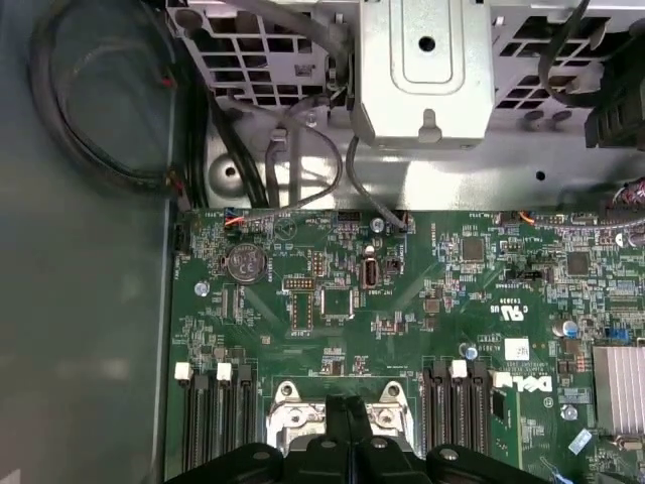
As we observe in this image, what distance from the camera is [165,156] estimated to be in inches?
8.22

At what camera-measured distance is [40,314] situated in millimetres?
117

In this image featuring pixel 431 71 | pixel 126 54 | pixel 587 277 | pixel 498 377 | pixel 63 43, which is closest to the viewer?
pixel 63 43

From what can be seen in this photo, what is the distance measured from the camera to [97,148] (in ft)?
0.442

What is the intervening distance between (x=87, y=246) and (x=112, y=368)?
5.2cm

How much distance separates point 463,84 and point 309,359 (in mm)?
148

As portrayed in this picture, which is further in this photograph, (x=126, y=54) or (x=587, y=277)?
(x=587, y=277)

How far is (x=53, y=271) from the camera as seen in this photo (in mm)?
123

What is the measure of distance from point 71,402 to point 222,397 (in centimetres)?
8.3

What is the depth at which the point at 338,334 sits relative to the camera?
0.695 ft

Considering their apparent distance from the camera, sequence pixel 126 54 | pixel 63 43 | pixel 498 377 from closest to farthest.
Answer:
pixel 63 43 → pixel 126 54 → pixel 498 377

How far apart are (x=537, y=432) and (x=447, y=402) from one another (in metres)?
0.051

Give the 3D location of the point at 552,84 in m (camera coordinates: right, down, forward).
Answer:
(0.119, -0.084, 0.204)

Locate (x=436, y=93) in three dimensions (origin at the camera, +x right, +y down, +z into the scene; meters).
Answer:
(0.041, -0.055, 0.141)

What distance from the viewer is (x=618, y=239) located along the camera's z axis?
0.717ft

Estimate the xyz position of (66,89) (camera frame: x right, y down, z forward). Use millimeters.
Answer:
(-75, -46, 115)

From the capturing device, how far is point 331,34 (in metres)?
0.145

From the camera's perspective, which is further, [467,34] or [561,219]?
[561,219]

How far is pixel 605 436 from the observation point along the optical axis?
20.6 centimetres

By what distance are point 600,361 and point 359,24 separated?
7.94 inches

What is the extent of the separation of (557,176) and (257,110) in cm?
18.3

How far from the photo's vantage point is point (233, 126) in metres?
0.244

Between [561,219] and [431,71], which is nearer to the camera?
[431,71]
